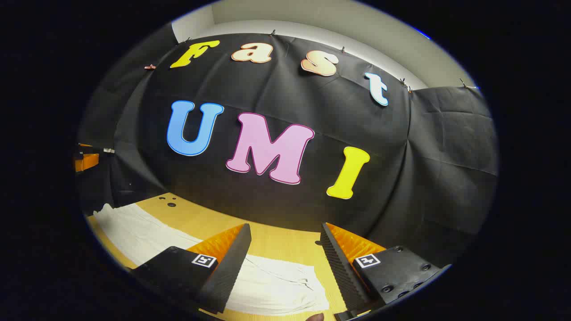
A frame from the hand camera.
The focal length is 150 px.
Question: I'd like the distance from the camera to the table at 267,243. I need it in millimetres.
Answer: 579 millimetres

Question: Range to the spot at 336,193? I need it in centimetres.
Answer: 77.6 centimetres

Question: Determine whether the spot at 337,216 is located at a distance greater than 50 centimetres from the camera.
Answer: yep

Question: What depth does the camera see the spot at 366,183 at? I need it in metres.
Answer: 0.787 metres

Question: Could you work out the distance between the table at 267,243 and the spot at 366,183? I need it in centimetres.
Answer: 69.0 centimetres

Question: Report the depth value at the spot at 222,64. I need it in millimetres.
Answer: 578 millimetres

